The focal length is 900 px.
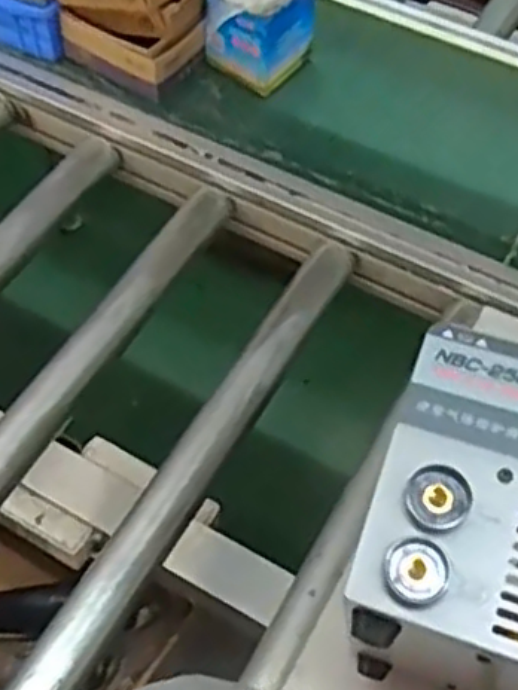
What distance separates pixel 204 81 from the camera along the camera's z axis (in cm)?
105.2

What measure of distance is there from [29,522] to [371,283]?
0.443 meters

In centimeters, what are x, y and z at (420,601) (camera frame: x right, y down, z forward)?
(7.5, 12.0, 42.1)

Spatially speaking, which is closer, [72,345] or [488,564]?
[488,564]

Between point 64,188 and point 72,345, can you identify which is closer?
point 72,345

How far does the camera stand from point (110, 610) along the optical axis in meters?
0.703

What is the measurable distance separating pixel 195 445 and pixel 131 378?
80.0 cm

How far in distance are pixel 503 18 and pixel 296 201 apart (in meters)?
0.442

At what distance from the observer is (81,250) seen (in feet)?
6.181

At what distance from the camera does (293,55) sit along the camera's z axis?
1008 mm

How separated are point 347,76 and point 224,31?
17.6cm

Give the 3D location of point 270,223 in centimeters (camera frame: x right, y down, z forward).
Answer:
(1.2, -13.0, 95.8)

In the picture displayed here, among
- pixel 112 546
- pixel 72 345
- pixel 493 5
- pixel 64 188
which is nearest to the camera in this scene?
pixel 112 546

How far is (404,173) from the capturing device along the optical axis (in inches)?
37.49

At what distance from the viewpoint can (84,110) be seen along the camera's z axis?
1026mm

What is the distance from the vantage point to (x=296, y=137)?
100.5 cm

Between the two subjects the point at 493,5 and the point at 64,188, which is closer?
the point at 64,188

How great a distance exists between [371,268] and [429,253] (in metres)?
0.061

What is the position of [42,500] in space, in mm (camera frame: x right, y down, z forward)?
(-232, 166, 957)

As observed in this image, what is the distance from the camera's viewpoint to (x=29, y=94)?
1072mm

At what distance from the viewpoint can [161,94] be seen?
3.373 ft

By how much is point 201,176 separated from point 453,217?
0.902ft

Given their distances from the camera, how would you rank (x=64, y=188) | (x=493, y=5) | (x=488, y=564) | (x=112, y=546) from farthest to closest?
(x=493, y=5), (x=64, y=188), (x=112, y=546), (x=488, y=564)
